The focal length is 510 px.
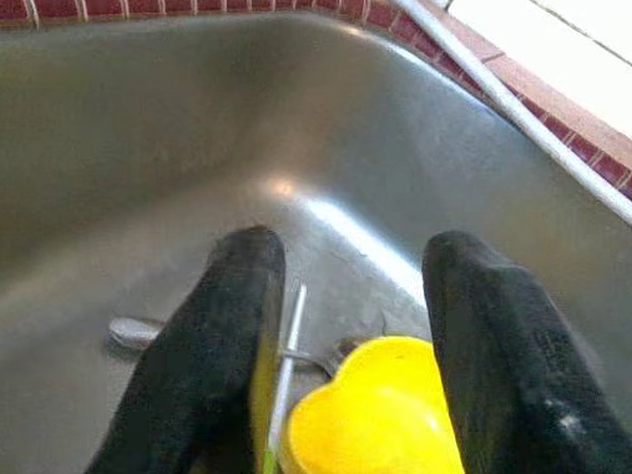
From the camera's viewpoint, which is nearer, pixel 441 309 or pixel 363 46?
pixel 441 309

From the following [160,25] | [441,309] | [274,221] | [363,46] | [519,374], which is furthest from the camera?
[274,221]

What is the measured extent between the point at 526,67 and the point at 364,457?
28.2 cm

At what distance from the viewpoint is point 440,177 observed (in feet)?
1.035

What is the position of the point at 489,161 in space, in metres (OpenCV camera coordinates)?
(0.103, -0.045, 0.295)

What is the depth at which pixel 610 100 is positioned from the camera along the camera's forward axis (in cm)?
33.2

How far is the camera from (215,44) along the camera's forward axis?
25.5cm

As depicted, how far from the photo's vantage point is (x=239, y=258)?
0.257ft

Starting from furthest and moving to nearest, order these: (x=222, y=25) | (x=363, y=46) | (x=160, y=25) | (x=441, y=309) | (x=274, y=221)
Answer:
(x=274, y=221) > (x=363, y=46) > (x=222, y=25) > (x=160, y=25) > (x=441, y=309)

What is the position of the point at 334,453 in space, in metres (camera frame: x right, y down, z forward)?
(0.009, 0.103, 0.236)

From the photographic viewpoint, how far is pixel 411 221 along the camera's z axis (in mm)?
337

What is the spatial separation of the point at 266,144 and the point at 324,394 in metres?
0.167

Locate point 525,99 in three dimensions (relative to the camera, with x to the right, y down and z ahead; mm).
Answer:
(133, -88, 313)

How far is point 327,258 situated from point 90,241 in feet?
0.508

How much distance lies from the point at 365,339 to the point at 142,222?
0.156 metres

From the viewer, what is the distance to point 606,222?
0.891 ft

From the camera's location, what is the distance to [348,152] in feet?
1.100

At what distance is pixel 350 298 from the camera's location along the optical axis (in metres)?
0.335

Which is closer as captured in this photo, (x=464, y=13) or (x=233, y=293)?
(x=233, y=293)

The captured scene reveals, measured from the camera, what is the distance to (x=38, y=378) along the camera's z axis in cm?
23.5

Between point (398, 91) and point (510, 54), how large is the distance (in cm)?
10.7

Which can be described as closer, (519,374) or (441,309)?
(519,374)

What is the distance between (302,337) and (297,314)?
0.63 inches
